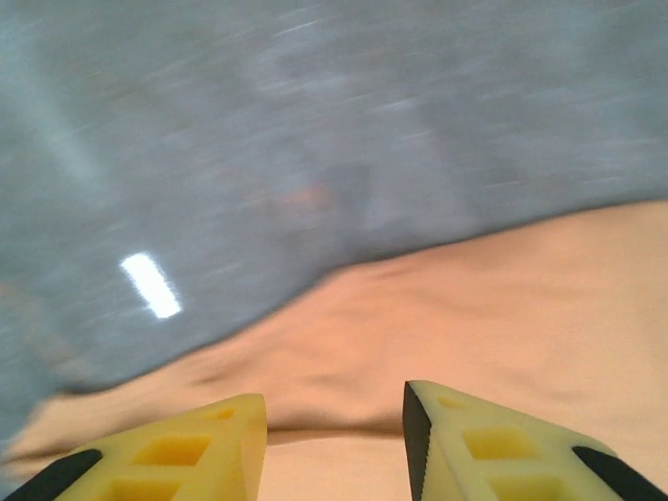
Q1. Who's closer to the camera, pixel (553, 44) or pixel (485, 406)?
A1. pixel (485, 406)

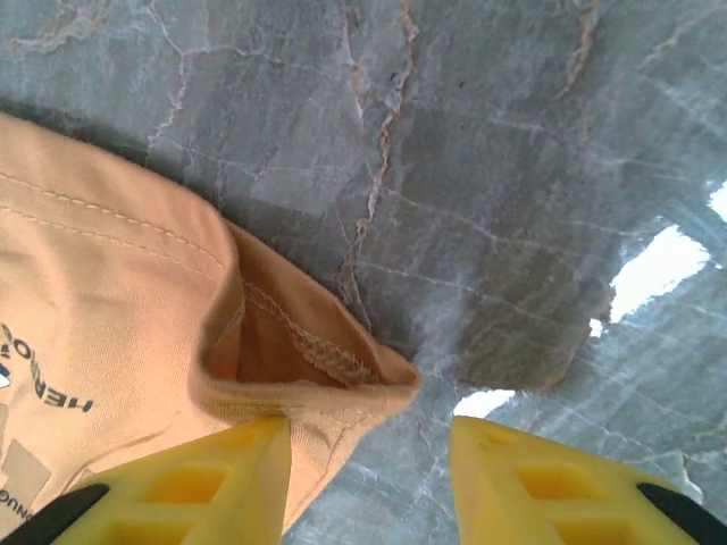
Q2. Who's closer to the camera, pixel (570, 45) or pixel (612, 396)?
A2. pixel (570, 45)

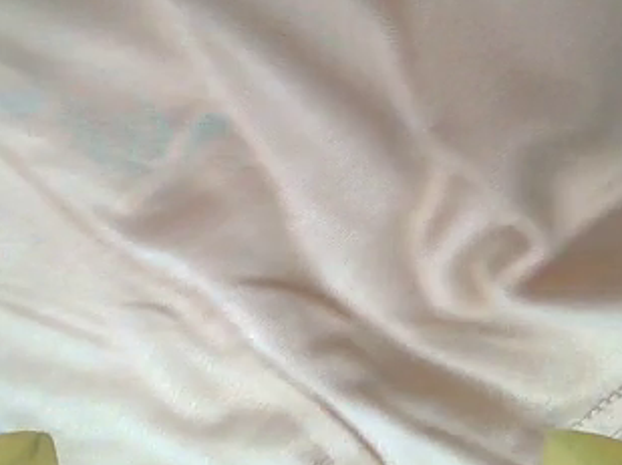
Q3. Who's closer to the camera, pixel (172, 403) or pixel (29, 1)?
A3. pixel (29, 1)

